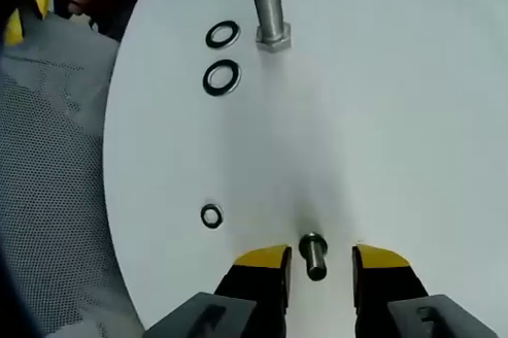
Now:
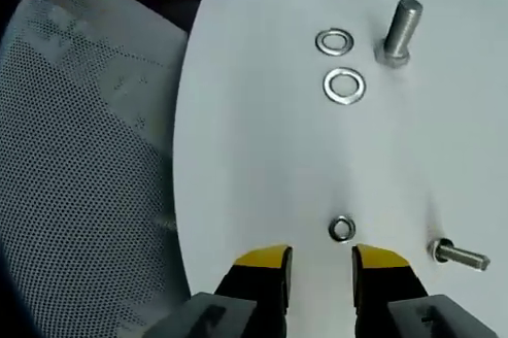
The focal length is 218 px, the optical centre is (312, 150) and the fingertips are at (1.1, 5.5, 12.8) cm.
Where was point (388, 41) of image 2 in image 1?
[263, 24]
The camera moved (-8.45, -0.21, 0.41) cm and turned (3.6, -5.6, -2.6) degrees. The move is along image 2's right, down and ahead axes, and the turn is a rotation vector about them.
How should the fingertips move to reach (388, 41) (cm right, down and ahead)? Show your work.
In image 1: (263, 24)
Lens distortion: too large to triangulate
Estimated depth ≈ 15.9 cm
Right of the camera ≈ 6.4 cm
Down from the camera ≈ -9.2 cm
From the fingertips = (right, down, depth) − fingertips = (6.4, -9.2, 15.9) − (1.1, 5.5, 12.8) = (5.3, -14.7, 3.1) cm
Between the fingers? no
